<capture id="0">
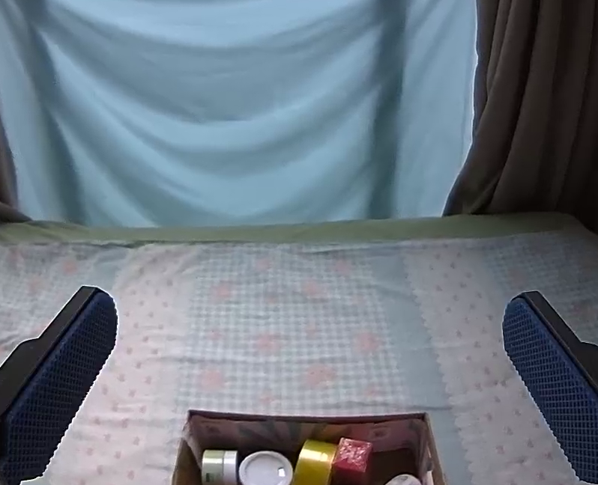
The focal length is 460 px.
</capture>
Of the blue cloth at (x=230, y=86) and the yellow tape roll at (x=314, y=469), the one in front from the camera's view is the yellow tape roll.
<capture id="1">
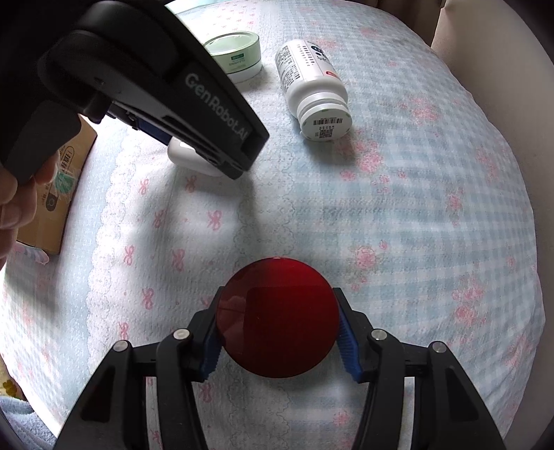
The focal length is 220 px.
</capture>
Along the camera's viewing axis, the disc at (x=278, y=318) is eight centimetres out.
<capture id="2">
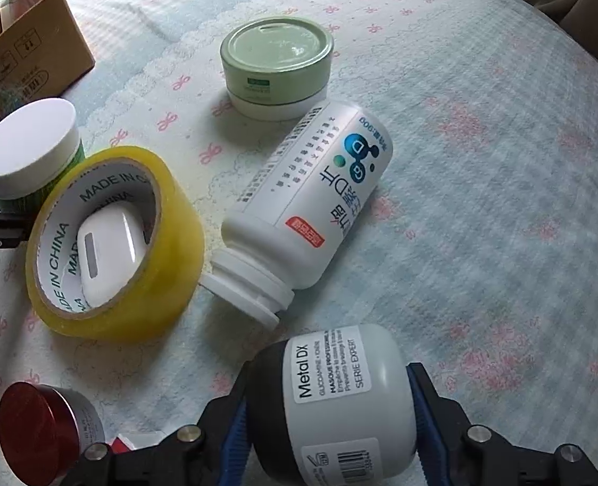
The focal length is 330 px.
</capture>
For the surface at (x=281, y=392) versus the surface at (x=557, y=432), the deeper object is the surface at (x=557, y=432).
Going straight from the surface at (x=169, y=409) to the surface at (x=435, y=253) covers sixteen centimetres.
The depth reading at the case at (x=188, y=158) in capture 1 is thirteen centimetres.
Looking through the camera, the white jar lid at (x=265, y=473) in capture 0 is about fifty-five centimetres away.
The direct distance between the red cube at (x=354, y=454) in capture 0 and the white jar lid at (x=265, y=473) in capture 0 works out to twelve centimetres.
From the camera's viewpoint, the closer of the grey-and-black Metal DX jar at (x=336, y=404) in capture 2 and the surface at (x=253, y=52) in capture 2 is the grey-and-black Metal DX jar at (x=336, y=404) in capture 2.
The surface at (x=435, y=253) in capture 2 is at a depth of sixteen centimetres.
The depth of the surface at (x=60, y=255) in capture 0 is ninety-six centimetres.
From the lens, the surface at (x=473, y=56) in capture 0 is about one hundred four centimetres away.
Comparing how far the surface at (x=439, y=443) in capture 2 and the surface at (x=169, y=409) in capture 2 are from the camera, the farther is the surface at (x=169, y=409) in capture 2.
